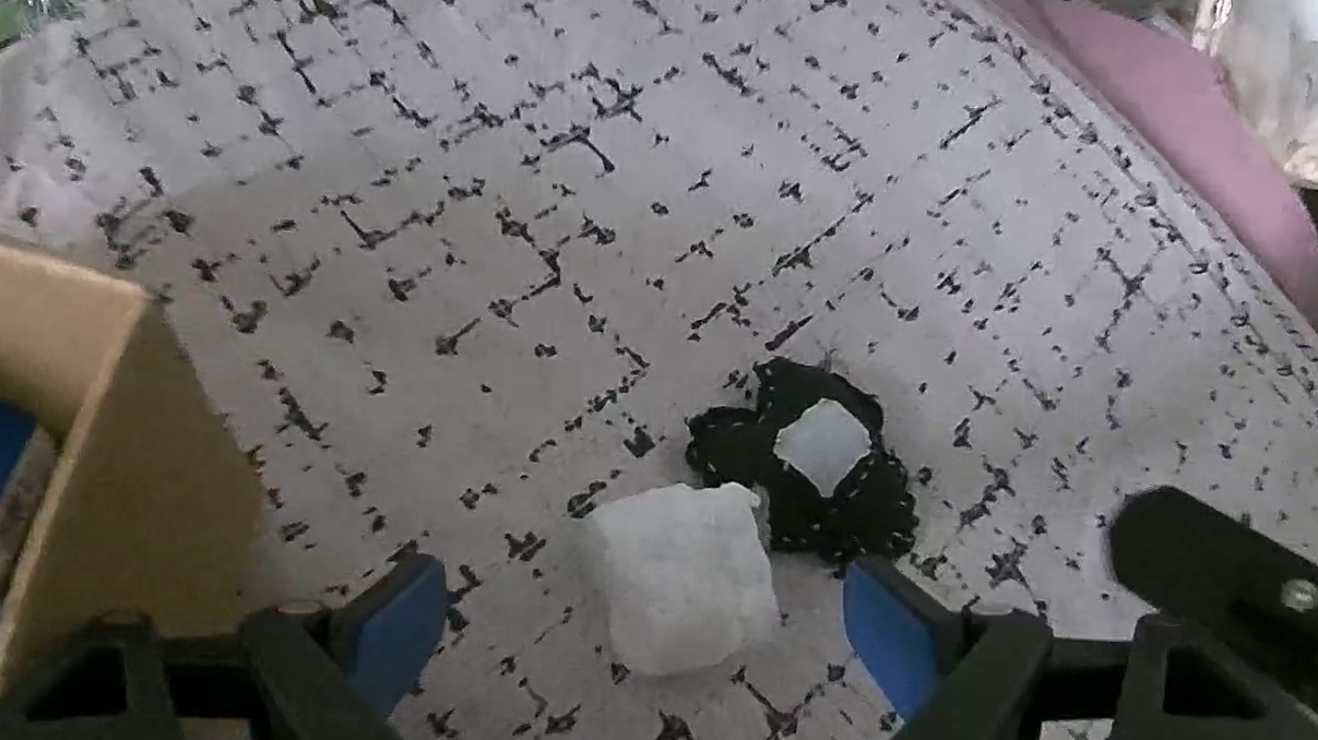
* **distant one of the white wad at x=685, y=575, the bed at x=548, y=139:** The bed
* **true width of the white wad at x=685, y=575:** 3.9cm
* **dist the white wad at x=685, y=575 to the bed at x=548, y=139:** 14.9cm
